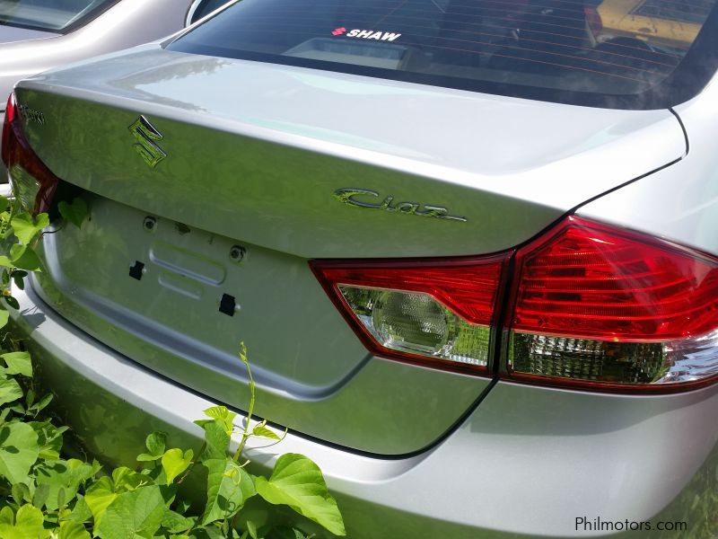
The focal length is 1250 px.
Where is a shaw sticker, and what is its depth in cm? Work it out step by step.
Position in the image: (366, 34)
Endpoints: (331, 31), (400, 36)
Size in pixels = sqrt((400 - 331)^2 + (36 - 31)^2) = 69 px
Real size ≈ 13.9 cm
Depth = focal length * real size / size in pixels = 1250 * 13.9 / 69 = 251.8 cm
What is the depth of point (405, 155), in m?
1.881
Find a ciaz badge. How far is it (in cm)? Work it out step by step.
Position in the image: (392, 205)
Endpoints: (334, 193), (466, 218)
Size in pixels = sqrt((466 - 334)^2 + (218 - 193)^2) = 134 px
Real size ≈ 20.0 cm
Depth = focal length * real size / size in pixels = 1250 * 20.0 / 134 = 186.6 cm
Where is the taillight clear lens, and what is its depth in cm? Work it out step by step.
Position in the image: (420, 307)
Endpoints: (325, 287), (492, 322)
Size in pixels = sqrt((492 - 325)^2 + (322 - 287)^2) = 171 px
Real size ≈ 26.1 cm
Depth = focal length * real size / size in pixels = 1250 * 26.1 / 171 = 190.8 cm
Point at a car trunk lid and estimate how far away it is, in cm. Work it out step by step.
Position in the image: (300, 213)
Endpoints: (48, 235), (681, 154)
Size in pixels = sqrt((681 - 48)^2 + (235 - 154)^2) = 638 px
Real size ≈ 104.4 cm
Depth = focal length * real size / size in pixels = 1250 * 104.4 / 638 = 204.5 cm
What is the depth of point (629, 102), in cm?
209.0
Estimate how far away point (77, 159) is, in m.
2.343
